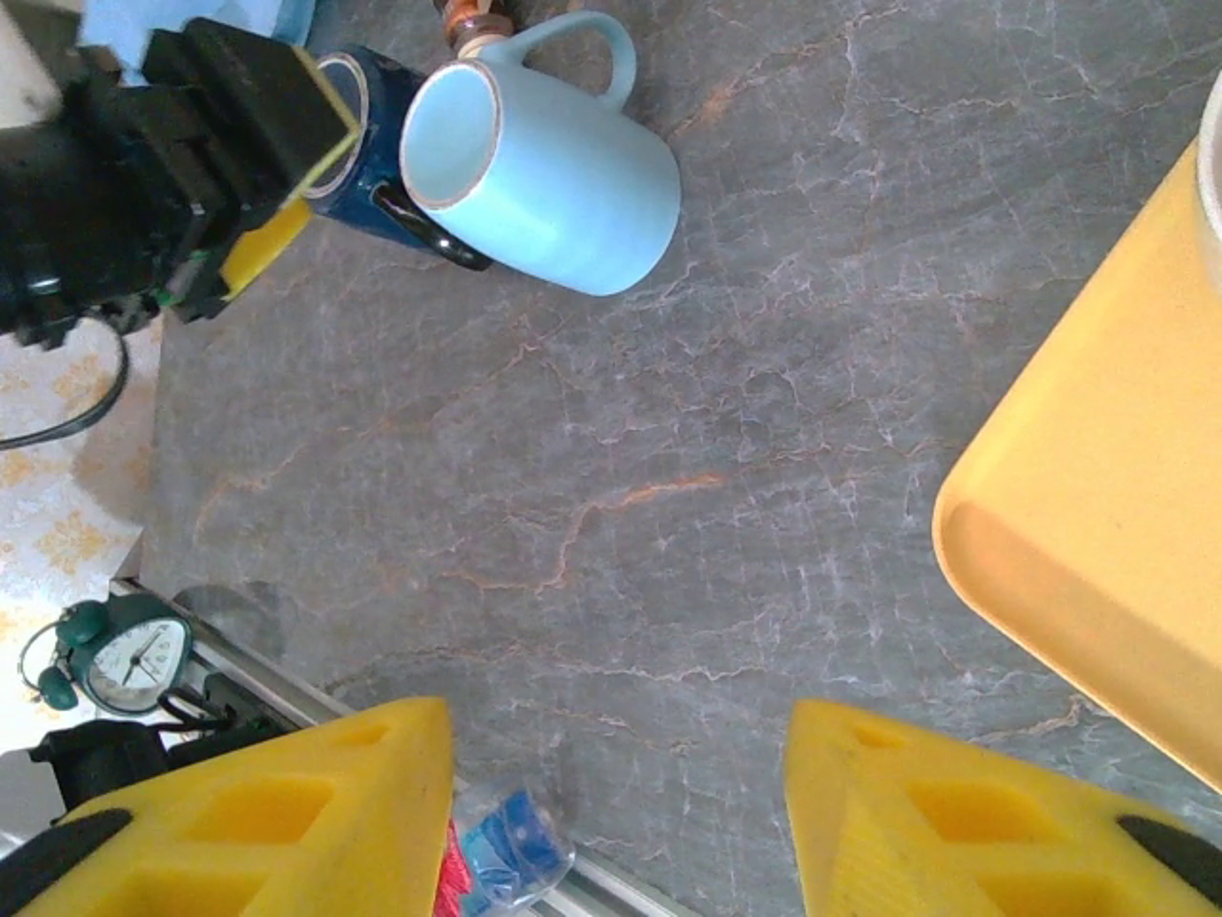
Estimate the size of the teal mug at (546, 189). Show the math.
True size ≈ 10.6 cm
Opposite edges: (493, 44), (583, 290)
Apparent size = √((583 - 493)² + (290 - 44)²) = 262 px
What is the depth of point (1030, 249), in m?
0.257
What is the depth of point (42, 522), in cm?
66.1
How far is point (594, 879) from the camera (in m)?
0.363
